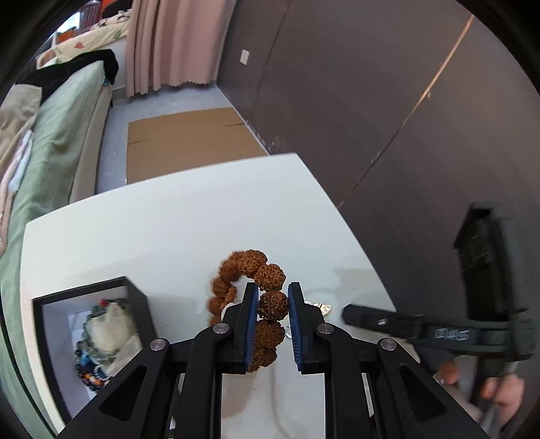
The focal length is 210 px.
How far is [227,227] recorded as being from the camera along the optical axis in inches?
8.63

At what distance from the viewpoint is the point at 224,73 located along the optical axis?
3.740ft

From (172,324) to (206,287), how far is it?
0.048 meters

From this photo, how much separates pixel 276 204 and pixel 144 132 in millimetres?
1053

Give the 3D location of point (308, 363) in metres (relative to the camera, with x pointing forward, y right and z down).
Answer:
(0.064, 0.013, 0.047)

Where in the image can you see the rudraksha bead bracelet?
[250, 270]

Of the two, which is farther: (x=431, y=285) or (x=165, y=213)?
(x=431, y=285)

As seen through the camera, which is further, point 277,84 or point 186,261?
point 277,84

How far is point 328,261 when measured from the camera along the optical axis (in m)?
0.230

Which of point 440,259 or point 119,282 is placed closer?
point 119,282

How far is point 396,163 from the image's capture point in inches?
18.48

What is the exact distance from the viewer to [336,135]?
0.618m

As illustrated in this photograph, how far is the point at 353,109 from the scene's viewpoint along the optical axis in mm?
521

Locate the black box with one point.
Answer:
(84,294)

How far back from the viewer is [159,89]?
103.8 cm

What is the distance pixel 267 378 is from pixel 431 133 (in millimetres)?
577

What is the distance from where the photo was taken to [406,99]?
14.37 inches

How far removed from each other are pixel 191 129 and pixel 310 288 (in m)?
1.082

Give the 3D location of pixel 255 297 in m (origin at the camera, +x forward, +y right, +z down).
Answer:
(0.107, -0.009, 0.033)
